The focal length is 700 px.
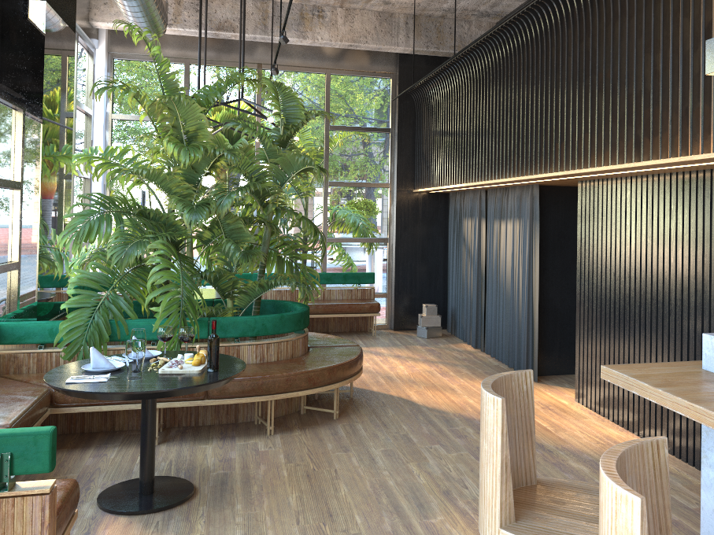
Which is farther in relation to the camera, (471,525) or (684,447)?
(684,447)

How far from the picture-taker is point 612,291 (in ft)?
18.6

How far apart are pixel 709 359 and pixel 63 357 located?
4.39 m

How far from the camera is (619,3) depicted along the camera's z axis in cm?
452

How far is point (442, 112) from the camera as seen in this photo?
28.8ft

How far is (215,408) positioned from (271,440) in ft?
2.13

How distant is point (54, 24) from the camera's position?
5738 mm

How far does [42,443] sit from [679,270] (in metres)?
3.99

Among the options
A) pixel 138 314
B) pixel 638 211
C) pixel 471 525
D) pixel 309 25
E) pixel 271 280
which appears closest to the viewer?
pixel 471 525

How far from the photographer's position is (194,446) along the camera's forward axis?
530 centimetres

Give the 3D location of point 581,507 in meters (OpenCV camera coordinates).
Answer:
(0.75, 0.80, 2.36)

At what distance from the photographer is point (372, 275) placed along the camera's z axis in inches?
402

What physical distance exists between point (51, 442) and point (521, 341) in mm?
5384

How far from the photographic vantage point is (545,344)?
24.2ft

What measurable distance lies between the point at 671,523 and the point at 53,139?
5.51 metres

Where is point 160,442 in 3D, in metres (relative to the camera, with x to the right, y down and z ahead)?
(-1.41, 1.26, 5.40)

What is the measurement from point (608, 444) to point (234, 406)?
292 centimetres

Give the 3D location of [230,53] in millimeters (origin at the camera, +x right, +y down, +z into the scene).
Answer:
(-1764, -2969, 9717)

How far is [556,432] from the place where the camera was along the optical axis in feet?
18.0

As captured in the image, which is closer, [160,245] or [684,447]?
[684,447]

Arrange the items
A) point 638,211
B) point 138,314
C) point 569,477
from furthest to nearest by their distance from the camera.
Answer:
point 138,314 > point 638,211 > point 569,477

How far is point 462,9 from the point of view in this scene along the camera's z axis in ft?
29.5

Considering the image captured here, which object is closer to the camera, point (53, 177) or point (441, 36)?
point (53, 177)
